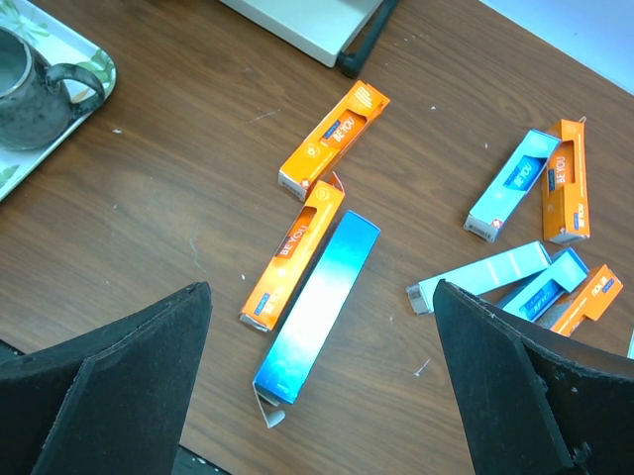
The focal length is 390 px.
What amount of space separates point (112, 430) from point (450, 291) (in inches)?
4.10

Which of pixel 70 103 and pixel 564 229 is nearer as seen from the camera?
pixel 70 103

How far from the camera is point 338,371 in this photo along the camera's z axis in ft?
1.298

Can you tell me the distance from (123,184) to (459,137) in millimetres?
406

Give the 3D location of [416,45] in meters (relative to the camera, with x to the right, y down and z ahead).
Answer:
(0.127, -0.275, 0.535)

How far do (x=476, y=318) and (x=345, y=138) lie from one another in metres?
0.369

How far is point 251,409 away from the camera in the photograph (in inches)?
14.63

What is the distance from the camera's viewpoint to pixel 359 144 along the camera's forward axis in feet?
1.554

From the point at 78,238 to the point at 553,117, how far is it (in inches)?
24.23

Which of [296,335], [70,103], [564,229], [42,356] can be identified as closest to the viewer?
[42,356]

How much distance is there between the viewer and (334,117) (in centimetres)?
44.3

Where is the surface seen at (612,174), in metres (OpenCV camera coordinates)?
(0.401, -0.096, 0.537)

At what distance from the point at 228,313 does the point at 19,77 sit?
0.974ft

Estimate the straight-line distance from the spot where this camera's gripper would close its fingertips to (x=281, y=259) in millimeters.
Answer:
234

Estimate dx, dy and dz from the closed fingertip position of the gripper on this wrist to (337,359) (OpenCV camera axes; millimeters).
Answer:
(14, 101, 249)

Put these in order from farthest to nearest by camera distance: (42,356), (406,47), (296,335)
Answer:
(406,47) → (296,335) → (42,356)

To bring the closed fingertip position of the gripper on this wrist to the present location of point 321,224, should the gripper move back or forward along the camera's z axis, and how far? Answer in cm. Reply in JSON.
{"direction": "forward", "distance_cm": 24.6}

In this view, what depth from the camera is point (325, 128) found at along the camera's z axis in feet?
1.433

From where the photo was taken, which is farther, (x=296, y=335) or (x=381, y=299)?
(x=381, y=299)

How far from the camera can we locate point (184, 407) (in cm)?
12.3

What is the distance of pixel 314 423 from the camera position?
1.241ft

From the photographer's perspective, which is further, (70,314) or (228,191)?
(228,191)

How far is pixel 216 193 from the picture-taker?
424 millimetres

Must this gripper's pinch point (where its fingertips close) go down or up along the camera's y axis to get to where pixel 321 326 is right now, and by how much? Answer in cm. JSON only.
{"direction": "down", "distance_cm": 5.7}

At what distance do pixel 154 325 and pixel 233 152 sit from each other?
0.365m

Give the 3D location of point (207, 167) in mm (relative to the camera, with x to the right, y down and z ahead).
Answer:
(-130, -84, 430)

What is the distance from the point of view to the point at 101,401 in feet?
0.257
